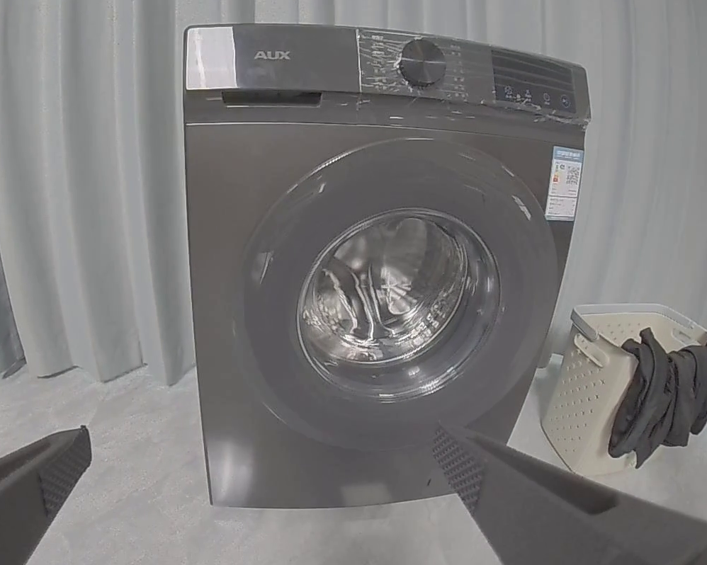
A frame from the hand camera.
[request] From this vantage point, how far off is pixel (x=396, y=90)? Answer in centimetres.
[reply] About 42.4 centimetres from the camera.
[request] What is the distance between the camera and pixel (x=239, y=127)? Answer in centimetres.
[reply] Depth: 40.6 centimetres.
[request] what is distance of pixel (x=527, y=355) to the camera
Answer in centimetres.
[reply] About 58.3 centimetres.
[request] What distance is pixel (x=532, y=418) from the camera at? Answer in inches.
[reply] Around 40.9 inches.
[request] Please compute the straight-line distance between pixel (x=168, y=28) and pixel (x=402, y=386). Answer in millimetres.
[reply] roughly 939 millimetres
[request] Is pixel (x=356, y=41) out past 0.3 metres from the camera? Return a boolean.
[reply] True
